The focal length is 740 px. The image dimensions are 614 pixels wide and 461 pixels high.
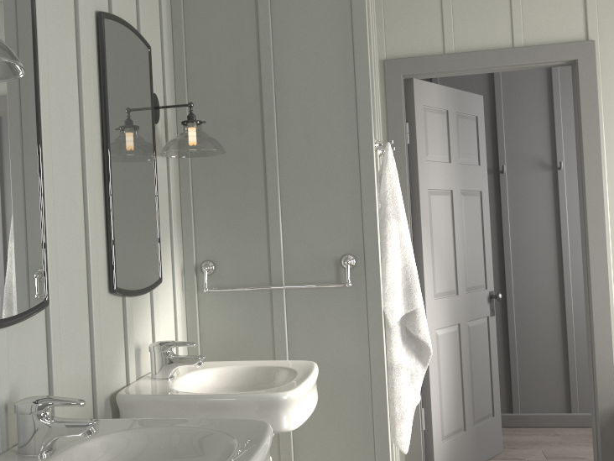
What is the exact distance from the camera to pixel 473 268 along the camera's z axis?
13.9 ft

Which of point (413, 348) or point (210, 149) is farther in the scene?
point (413, 348)

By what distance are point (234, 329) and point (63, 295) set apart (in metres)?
1.07

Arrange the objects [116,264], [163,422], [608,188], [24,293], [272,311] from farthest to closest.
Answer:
[608,188] > [272,311] > [116,264] > [163,422] > [24,293]

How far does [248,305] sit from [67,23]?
1292mm

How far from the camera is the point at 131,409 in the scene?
2.09 metres

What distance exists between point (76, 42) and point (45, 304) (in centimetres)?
75

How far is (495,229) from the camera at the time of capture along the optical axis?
499 cm

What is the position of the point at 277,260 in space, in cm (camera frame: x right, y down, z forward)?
(-11, 11, 282)

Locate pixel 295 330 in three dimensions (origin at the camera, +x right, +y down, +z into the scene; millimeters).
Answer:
(-44, 379, 2822)

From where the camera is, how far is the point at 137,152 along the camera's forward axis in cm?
240

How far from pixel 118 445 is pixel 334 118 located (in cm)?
154

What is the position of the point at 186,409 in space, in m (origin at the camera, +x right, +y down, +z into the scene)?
(-0.34, 0.50, 2.05)

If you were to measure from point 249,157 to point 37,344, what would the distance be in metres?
1.32

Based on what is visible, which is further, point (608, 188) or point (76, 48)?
point (608, 188)

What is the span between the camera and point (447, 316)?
3976 mm

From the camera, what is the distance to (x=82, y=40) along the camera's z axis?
2030mm

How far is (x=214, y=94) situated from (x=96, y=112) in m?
0.80

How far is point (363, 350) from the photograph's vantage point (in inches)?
110

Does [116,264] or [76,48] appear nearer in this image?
[76,48]

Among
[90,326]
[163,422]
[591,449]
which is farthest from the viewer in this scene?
[591,449]

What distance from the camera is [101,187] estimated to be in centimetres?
213

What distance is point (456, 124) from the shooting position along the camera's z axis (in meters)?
4.18
